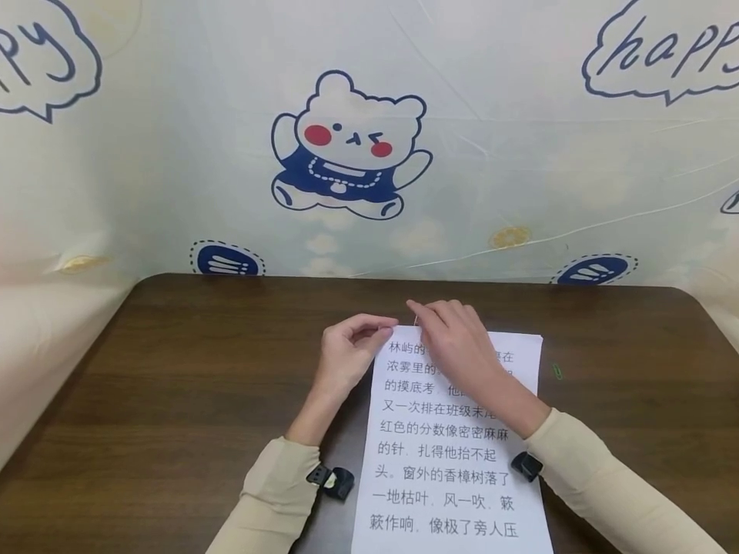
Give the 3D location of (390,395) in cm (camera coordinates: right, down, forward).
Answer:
(2.7, 16.7, 46.0)

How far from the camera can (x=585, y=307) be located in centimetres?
61.7

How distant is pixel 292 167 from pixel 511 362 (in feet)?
1.264

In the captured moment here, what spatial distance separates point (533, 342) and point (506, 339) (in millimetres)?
34

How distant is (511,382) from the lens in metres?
0.391

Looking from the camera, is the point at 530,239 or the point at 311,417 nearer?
the point at 311,417

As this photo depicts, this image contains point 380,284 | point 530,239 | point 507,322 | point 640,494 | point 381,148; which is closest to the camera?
point 640,494

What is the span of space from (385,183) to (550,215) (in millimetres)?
240

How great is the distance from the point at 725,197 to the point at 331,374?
60.4 centimetres

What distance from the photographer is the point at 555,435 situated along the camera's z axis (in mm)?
339

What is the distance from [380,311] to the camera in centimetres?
58.6

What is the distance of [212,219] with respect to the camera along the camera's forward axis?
0.564 metres

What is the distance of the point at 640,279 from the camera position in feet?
2.043

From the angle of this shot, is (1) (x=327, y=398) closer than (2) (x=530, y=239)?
Yes

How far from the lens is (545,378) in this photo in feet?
1.669

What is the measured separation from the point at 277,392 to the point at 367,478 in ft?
0.578

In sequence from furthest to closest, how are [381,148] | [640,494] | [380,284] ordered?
[380,284] > [381,148] > [640,494]

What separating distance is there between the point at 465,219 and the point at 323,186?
8.03 inches

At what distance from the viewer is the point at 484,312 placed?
616 mm

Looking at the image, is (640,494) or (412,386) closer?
(640,494)

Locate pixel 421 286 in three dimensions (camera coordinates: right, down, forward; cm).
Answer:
(9.7, 1.9, 66.0)

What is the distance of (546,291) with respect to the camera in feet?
2.133

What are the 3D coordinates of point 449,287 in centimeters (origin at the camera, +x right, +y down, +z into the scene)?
(14.9, 2.1, 65.8)
